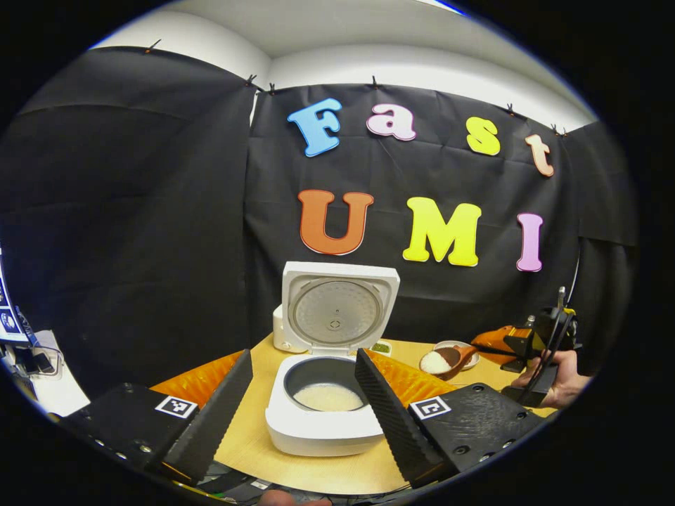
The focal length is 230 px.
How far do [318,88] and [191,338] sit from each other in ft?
4.659

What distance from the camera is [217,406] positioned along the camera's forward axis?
6.8 cm

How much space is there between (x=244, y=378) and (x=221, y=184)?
2.850ft

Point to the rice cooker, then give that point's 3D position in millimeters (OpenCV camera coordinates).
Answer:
(323, 422), at (-10, 276, 236)

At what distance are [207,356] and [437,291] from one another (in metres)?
1.036

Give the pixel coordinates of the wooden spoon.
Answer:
(451, 357)

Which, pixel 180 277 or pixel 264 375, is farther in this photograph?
pixel 180 277

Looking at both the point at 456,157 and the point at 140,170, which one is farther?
the point at 456,157

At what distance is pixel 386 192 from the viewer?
2.845ft

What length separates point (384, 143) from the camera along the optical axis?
2.735 ft

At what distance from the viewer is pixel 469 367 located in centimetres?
55.9

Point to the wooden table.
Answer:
[257,436]

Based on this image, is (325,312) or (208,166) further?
(208,166)

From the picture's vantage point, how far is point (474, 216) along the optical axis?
811mm

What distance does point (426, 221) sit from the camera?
2.793 feet

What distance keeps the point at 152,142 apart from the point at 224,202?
1.356 ft

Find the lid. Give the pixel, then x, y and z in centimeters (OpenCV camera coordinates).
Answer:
[338, 309], at (0.4, 12.8, 43.5)

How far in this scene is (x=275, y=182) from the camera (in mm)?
908

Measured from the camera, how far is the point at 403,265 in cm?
88.6

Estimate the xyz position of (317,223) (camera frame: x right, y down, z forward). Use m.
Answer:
(-0.082, -0.140, 0.917)

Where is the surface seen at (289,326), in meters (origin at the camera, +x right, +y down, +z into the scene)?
(-0.098, 0.175, 0.437)
